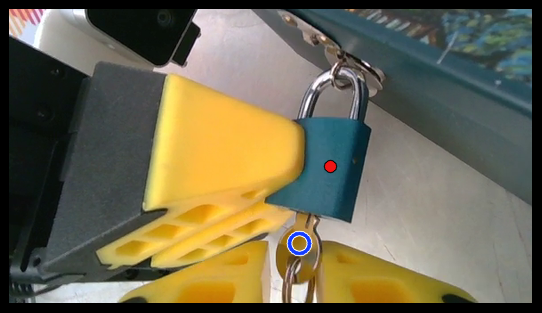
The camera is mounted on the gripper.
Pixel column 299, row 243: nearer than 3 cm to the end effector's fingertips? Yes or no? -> yes
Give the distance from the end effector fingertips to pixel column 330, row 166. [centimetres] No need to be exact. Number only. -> 3
